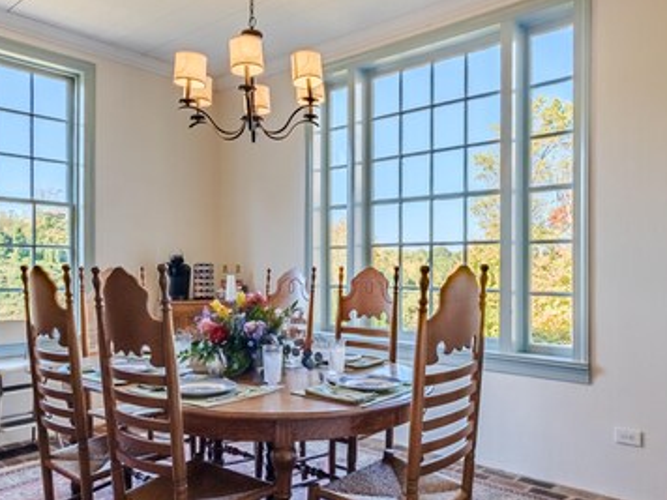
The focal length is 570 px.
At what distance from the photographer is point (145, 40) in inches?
172

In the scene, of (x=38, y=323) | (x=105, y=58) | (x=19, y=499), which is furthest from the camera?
(x=105, y=58)

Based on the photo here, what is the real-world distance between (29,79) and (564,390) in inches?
165

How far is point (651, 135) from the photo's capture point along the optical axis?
9.69ft

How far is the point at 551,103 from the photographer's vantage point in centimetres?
341

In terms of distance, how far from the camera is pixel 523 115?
3483mm

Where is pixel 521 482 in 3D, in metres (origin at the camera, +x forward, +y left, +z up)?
(3.23, -1.09, -1.35)

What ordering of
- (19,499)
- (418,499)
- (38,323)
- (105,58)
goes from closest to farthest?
(418,499)
(38,323)
(19,499)
(105,58)

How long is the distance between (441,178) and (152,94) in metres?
2.54

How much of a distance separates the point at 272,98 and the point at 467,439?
142 inches

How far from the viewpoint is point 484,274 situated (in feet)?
6.89

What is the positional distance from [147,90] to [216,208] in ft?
3.76

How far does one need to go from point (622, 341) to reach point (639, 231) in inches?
23.2

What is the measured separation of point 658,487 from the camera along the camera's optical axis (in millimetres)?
2846

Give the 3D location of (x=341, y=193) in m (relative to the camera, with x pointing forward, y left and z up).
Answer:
(4.40, -0.07, 0.43)

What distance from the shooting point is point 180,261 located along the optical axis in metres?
4.70

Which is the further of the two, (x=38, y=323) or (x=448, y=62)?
(x=448, y=62)

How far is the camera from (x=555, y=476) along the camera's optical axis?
320cm

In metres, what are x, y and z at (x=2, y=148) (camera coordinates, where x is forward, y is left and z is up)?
(4.04, 2.32, 0.70)

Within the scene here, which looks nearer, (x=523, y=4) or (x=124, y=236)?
(x=523, y=4)

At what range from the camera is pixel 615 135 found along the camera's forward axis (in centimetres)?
307

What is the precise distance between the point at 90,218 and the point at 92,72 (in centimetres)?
112

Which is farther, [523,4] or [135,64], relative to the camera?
[135,64]
